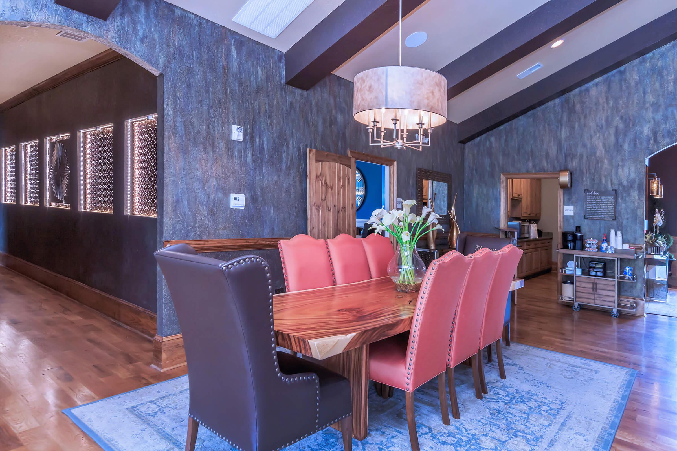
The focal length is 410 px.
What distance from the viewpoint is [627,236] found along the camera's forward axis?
5402mm

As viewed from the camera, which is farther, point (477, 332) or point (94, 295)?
point (94, 295)

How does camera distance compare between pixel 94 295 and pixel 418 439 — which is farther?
pixel 94 295

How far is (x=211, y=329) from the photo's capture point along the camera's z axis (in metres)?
1.45

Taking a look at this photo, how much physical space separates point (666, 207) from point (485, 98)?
3950 millimetres

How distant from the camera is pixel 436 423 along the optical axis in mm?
2305

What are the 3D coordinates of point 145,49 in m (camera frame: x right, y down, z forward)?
(-1.40, -1.28, 2.95)

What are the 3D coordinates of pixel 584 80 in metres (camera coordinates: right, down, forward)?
(3.34, -1.97, 5.52)

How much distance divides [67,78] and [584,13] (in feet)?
19.5

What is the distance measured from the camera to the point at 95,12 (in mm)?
2633

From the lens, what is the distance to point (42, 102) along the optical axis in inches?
234

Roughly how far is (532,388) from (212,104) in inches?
127

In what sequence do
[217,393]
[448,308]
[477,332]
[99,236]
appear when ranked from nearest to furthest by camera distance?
1. [217,393]
2. [448,308]
3. [477,332]
4. [99,236]

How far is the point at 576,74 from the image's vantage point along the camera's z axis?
5477mm

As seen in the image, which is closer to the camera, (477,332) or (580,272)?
(477,332)

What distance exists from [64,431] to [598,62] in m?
6.61

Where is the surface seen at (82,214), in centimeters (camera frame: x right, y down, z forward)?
(-313, -14, 496)

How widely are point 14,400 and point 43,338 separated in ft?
4.42

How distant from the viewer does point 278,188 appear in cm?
389

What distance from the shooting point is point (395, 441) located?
2105 millimetres

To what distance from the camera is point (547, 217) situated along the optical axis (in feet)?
30.6

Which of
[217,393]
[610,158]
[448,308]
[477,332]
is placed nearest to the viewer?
[217,393]

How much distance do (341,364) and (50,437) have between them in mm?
1528
